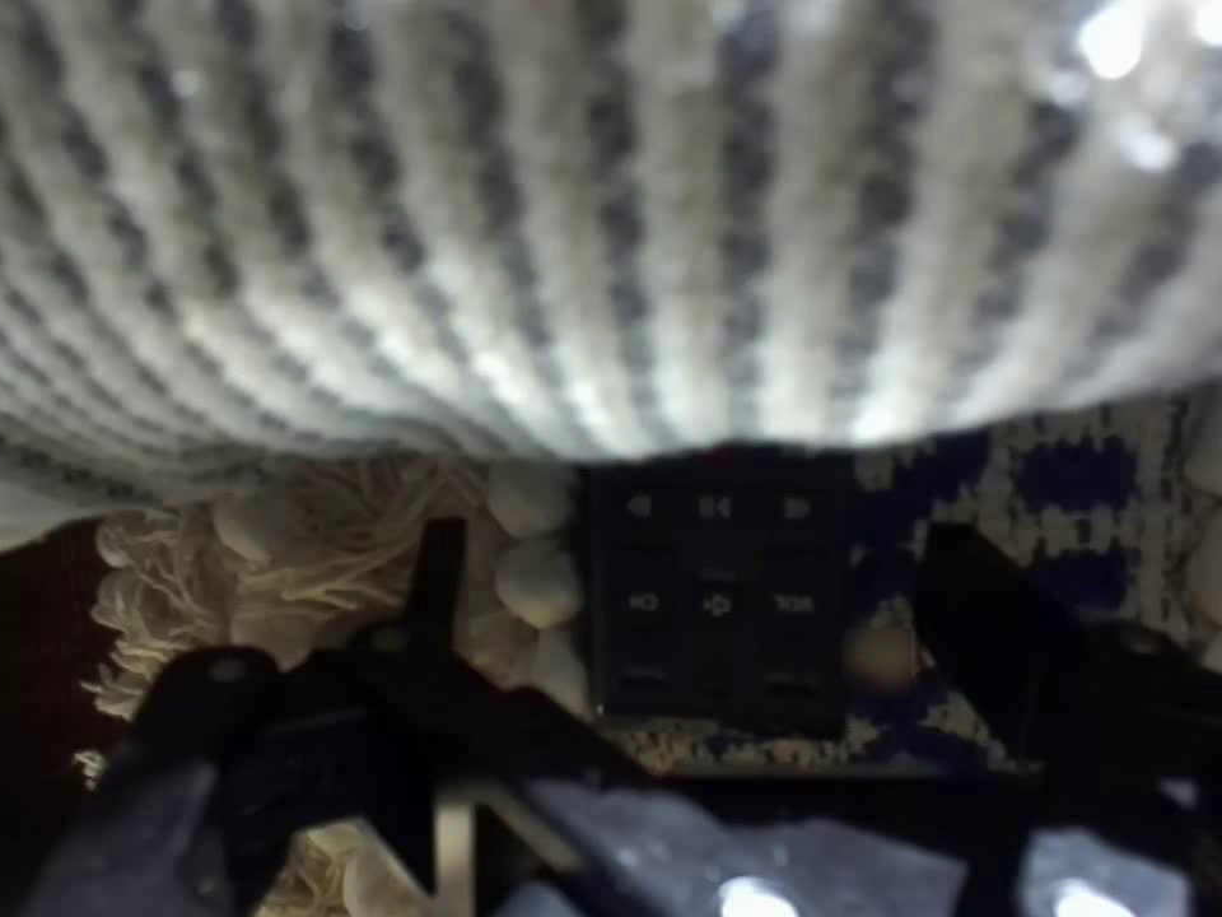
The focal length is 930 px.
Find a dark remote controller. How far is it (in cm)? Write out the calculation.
Pixel: (716, 530)
Endpoints: (585, 587), (842, 594)
Apparent span = sqrt((842 - 585)^2 + (594 - 587)^2) = 257 px
True span ≈ 4.7 cm
Depth = focal length * true span / apparent span = 930 * 4.7 / 257 = 17.0 cm
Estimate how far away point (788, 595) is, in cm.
17.1
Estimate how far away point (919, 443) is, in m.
0.17
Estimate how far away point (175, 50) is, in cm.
5.5
